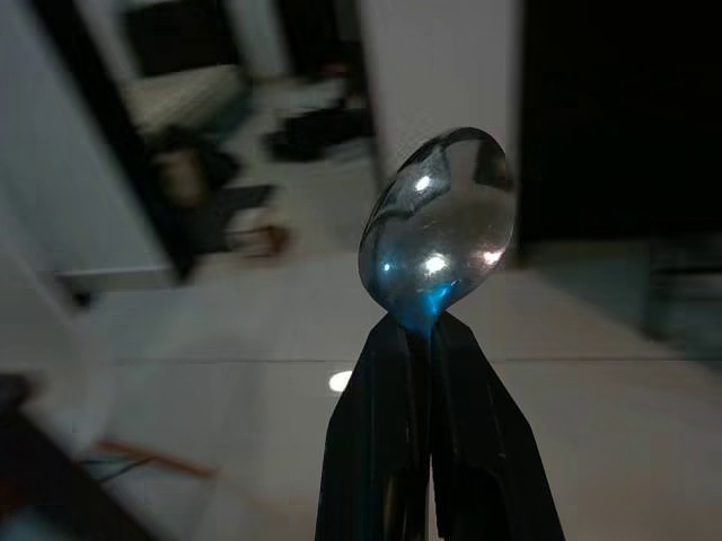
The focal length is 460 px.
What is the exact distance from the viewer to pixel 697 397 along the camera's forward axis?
2.856 ft

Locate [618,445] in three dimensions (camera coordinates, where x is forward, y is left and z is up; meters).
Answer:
(0.837, -0.473, -0.331)

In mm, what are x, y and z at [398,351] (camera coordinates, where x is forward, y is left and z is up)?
(80, -7, -15)

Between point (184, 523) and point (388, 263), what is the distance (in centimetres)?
94.4

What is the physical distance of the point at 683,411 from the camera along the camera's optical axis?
2.814 feet

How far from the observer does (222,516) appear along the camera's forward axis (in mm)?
845

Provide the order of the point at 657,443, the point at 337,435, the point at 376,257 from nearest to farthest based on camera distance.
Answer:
the point at 337,435 < the point at 376,257 < the point at 657,443

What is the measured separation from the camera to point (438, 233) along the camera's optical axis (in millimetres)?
105

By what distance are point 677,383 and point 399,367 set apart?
1.045 meters

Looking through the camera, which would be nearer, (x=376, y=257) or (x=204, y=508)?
(x=376, y=257)

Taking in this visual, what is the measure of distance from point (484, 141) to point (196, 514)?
952 millimetres

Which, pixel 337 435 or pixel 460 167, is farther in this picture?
pixel 460 167

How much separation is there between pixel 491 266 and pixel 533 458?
53 mm

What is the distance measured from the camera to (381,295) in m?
0.106

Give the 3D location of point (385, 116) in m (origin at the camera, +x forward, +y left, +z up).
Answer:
(1.029, -0.055, 0.334)

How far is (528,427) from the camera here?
72 millimetres

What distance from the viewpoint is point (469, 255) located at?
10.6cm

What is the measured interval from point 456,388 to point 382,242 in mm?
43

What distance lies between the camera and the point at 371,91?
0.997 meters

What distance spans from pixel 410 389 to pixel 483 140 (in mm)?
72

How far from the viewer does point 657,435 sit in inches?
33.04

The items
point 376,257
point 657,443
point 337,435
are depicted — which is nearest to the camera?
point 337,435

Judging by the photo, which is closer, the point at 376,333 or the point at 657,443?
the point at 376,333
